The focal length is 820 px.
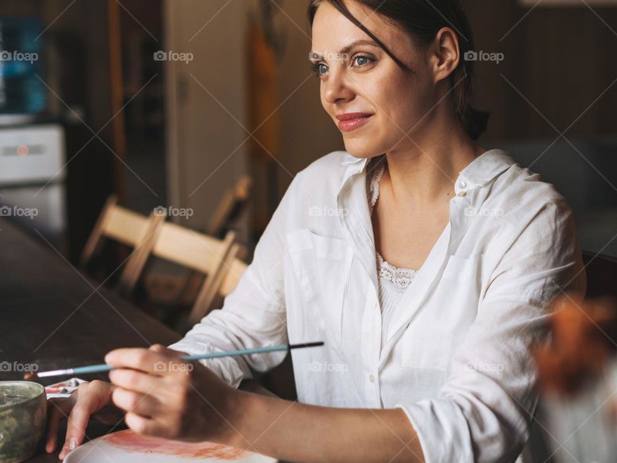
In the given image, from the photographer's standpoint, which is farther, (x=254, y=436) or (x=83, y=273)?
(x=83, y=273)

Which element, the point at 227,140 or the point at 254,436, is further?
the point at 227,140

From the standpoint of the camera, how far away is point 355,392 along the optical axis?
4.57 ft

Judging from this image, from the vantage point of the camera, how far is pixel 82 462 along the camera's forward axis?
0.96m

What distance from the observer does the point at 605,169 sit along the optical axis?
4002mm

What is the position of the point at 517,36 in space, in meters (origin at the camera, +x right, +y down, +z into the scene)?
(1.24, -1.16, 4.89)

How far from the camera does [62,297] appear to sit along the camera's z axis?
1723 millimetres

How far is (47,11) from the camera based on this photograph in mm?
4833

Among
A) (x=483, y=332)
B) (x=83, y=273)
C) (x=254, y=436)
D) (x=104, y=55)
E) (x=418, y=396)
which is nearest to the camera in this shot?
(x=254, y=436)

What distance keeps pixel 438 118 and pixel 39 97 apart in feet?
13.2

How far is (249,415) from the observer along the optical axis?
0.88 meters

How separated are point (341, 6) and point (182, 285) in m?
1.22

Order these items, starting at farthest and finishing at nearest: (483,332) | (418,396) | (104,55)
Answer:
1. (104,55)
2. (418,396)
3. (483,332)

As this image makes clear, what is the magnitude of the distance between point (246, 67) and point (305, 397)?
447 centimetres

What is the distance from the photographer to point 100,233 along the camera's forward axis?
2557mm

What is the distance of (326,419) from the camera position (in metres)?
0.91

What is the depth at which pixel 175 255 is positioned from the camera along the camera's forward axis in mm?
2039

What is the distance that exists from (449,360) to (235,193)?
173cm

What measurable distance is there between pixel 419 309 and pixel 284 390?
1.19m

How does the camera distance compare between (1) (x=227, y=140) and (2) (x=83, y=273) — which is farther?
(1) (x=227, y=140)

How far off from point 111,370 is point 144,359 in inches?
2.5

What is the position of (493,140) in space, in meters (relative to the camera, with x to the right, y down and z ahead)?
(1.10, -0.54, 4.90)

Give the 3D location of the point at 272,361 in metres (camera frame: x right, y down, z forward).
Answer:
(-0.06, 0.22, 1.39)
